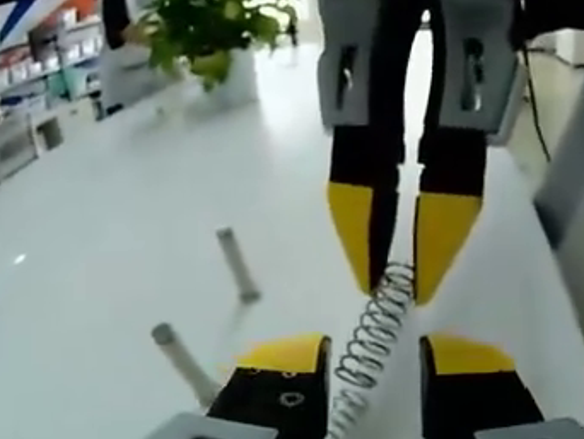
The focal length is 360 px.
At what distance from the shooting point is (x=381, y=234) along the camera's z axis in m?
0.140

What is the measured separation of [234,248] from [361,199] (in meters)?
0.121

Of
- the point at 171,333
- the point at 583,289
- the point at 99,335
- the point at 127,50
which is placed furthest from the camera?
the point at 127,50

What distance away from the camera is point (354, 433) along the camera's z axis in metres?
0.152

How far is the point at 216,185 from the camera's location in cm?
43.9

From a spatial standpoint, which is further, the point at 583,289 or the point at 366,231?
the point at 583,289

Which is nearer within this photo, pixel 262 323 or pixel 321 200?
pixel 262 323

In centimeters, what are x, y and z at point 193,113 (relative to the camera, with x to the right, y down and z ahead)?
(-25.2, -24.9, 84.7)

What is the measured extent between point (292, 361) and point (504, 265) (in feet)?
0.606

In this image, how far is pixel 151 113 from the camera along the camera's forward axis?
1.028m

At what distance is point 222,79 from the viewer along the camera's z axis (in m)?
0.737

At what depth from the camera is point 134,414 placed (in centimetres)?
18.5

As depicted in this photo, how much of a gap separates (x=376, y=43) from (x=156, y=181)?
0.439 m

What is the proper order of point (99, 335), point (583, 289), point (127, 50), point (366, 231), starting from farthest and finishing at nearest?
point (127, 50), point (99, 335), point (583, 289), point (366, 231)

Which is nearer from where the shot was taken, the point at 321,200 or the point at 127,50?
the point at 321,200

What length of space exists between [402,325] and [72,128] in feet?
10.070

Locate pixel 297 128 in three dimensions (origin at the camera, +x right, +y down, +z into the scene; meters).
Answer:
(0.007, -0.141, 0.557)

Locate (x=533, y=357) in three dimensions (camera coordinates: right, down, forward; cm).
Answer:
(12.0, 8.0, 15.0)

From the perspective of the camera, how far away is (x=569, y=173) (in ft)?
0.721

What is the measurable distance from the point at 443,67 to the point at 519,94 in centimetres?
3.0

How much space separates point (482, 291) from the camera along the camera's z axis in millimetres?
202

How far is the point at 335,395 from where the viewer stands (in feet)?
0.571

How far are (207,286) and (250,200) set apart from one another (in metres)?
0.131
